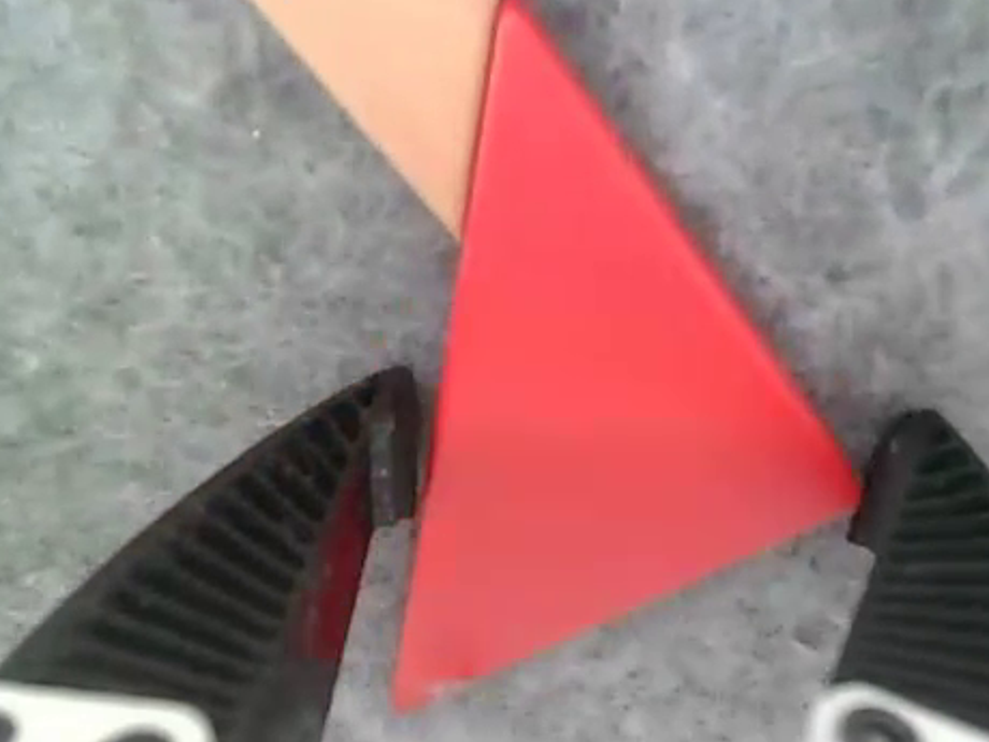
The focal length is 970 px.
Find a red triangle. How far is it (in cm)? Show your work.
Position in the image: (631, 448)
Endpoints: (447, 352), (809, 406)
Apparent span = √((809 - 447)² + (406 - 352)²) = 366 px
Actual span ≈ 4.0 cm
Depth = focal length · actual span / apparent span = 970 · 4.0 / 366 = 10.6 cm
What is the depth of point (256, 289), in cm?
10.9
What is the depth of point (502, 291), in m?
0.101
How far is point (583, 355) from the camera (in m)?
0.104
